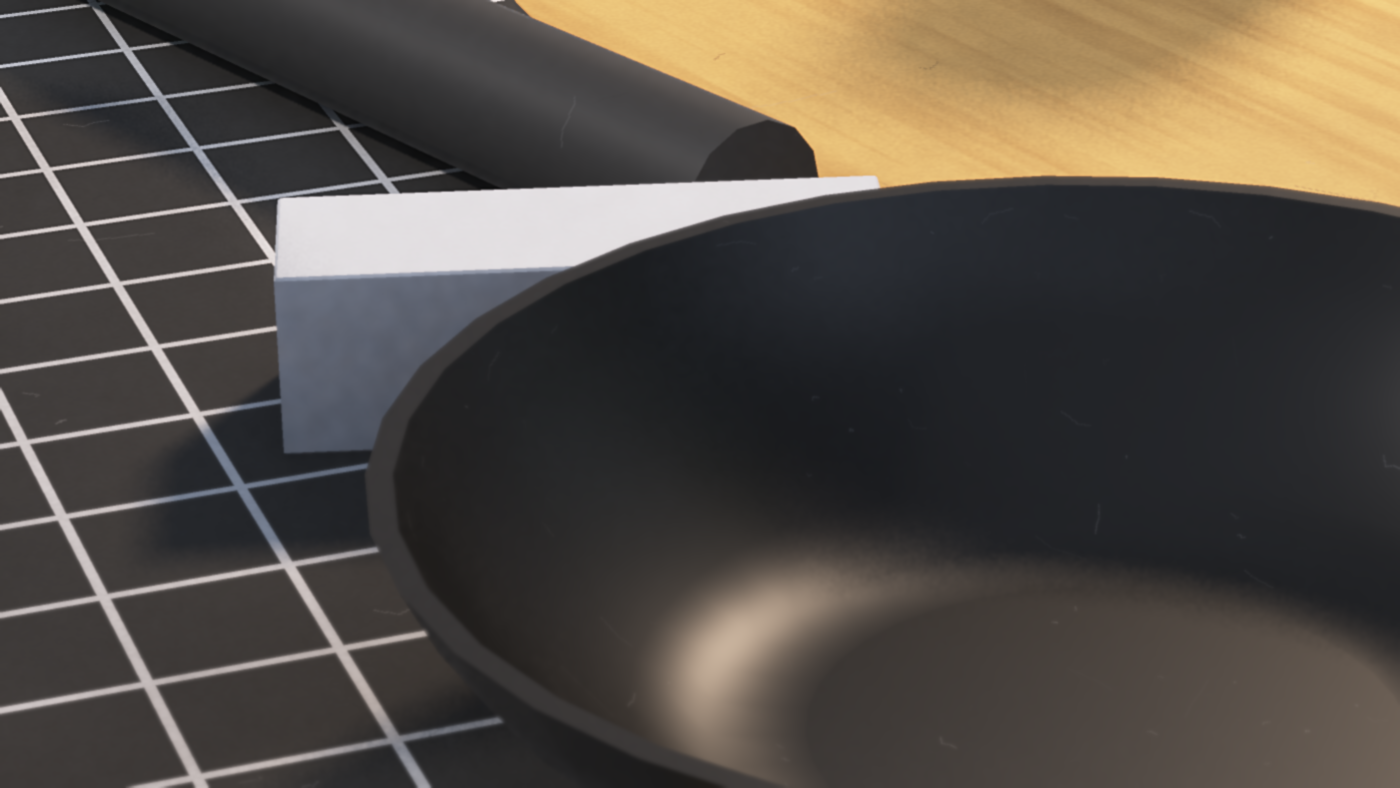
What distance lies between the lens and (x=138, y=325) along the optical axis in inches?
23.06

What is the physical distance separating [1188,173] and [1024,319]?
11.5 cm

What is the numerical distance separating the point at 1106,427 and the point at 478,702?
0.291 ft

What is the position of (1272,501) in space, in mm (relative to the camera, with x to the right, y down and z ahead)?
(69, 13, 513)

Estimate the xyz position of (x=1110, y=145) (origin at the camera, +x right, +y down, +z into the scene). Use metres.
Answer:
(0.063, -0.038, 0.646)

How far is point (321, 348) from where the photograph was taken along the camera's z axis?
54.2cm

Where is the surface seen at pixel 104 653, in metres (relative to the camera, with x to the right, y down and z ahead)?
(-0.070, 0.031, 0.500)

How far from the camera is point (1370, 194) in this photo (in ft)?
2.058

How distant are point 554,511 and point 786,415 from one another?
0.041m

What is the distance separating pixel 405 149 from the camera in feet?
2.112

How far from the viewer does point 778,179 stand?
0.565 m

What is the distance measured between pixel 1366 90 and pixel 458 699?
0.236m

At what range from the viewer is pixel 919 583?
1.656 ft

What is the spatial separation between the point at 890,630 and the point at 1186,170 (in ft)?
0.534

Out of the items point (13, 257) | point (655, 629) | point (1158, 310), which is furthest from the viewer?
point (13, 257)

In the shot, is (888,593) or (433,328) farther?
(433,328)

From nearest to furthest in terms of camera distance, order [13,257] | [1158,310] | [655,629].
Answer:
[655,629] → [1158,310] → [13,257]

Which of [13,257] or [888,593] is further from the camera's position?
[13,257]

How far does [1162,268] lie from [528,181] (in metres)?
0.115

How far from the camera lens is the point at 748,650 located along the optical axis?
0.490 meters

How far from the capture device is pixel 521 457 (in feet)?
1.602

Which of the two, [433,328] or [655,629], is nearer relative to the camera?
[655,629]

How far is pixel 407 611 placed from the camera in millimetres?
509
